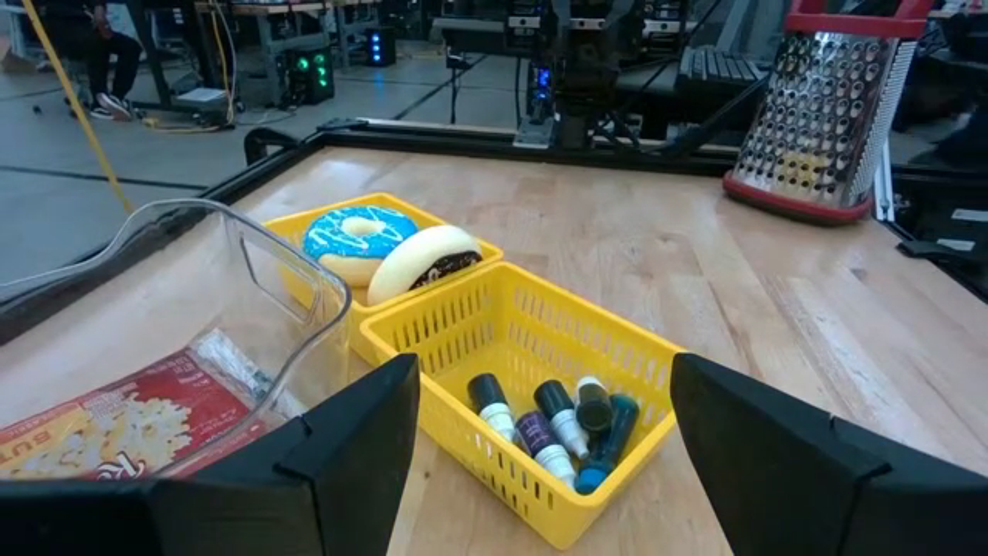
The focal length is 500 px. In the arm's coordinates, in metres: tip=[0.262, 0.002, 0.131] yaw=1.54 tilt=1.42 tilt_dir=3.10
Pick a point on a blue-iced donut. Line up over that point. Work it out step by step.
Blue-iced donut: at (358, 238)
Where the gripper would land: below the image
Gap right in the image ≈ -0.102 m
Gap up in the image ≈ 0.225 m
Image right, in the arm's axes = (cos(yaw), sin(yaw)) = (cos(1.54), sin(1.54)) = (0.031, 1.000)
Image up, in the arm's axes = (-sin(yaw), cos(yaw)) = (-1.000, 0.031)
Move = gap right · image right + gap up · image up = -0.102 · (0.031, 1.000) + 0.225 · (-1.000, 0.031) = (-0.228, -0.095) m
Target = tip + move = (0.262, 0.002) + (-0.228, -0.095) = (0.034, -0.093) m
Length of the move = √((-0.228)² + (-0.095)²) = 0.247 m
Lined up before the move (within 0.02 m)? 0.247 ≥ 0.02, so no
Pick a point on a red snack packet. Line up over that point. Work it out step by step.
Red snack packet: at (108, 425)
Where the gripper would land: below the image
Gap right in the image ≈ -0.175 m
Gap up in the image ≈ 0.071 m
Image right, in the arm's axes = (cos(yaw), sin(yaw)) = (cos(1.54), sin(1.54)) = (0.031, 1.000)
Image up, in the arm's axes = (-sin(yaw), cos(yaw)) = (-1.000, 0.031)
Move = gap right · image right + gap up · image up = -0.175 · (0.031, 1.000) + 0.071 · (-1.000, 0.031) = (-0.076, -0.173) m
Target = tip + move = (0.262, 0.002) + (-0.076, -0.173) = (0.186, -0.171) m
Length of the move = √((-0.076)² + (-0.173)²) = 0.189 m
Lined up before the move (within 0.02 m)? 0.189 ≥ 0.02, so no
